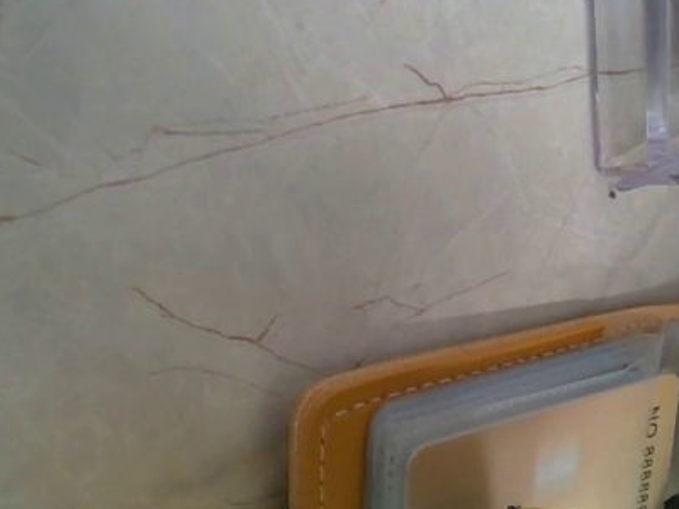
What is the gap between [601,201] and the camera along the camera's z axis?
4.24 inches

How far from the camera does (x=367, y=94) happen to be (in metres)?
0.08

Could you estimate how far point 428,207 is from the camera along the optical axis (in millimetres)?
91

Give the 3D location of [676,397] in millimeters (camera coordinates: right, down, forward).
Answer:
(57, 24, 108)

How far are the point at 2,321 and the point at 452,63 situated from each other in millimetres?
61

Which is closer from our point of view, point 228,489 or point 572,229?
point 228,489

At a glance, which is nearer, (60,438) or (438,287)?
(60,438)

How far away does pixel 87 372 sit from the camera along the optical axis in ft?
0.24

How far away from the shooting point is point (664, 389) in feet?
0.35

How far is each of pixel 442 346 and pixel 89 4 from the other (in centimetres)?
6.2

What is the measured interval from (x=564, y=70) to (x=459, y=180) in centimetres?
2.4

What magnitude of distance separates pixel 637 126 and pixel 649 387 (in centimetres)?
4.3

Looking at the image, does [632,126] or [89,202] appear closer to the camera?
[89,202]

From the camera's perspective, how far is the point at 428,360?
0.09m

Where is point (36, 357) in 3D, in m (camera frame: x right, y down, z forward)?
(-0.031, 0.011, 0.070)

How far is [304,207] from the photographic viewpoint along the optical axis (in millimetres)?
82

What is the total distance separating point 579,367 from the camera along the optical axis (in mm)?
100
